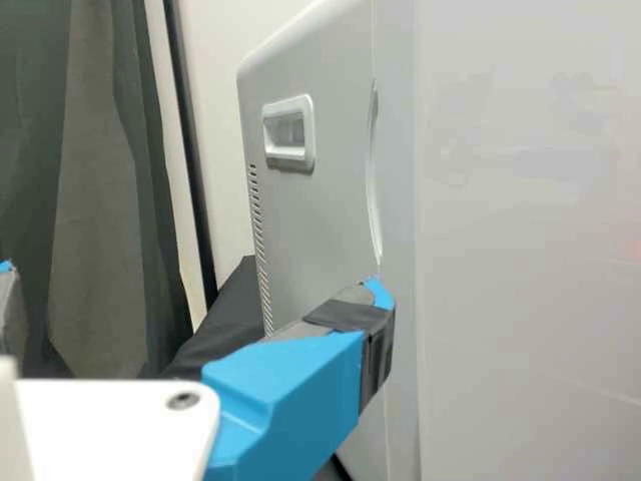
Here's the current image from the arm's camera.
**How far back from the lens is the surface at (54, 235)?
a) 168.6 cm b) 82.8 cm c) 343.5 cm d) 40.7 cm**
b

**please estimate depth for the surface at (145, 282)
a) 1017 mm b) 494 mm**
a

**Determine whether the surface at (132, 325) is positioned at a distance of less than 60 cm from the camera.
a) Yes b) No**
b

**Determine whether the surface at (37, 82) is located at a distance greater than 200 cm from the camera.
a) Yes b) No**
b

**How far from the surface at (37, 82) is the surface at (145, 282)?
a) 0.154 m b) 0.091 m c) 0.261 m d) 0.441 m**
d

